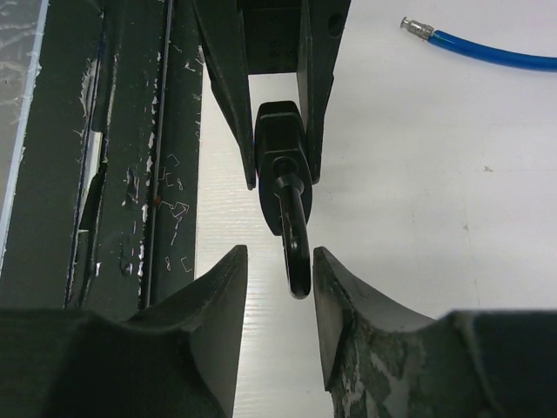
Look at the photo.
the spot at column 211, row 404 camera depth = 8 cm.
distance the spot at column 211, row 404 to the spot at column 114, row 110 = 32 cm.
the spot at column 227, row 360/the spot at column 114, row 110 farther from lens = The spot at column 114, row 110.
the spot at column 280, row 243 distance to camera = 30 cm.
depth order the spot at column 542, row 215 vs the spot at column 340, row 391 - farther = The spot at column 542, row 215.
the spot at column 117, row 173 depth value = 31 cm.
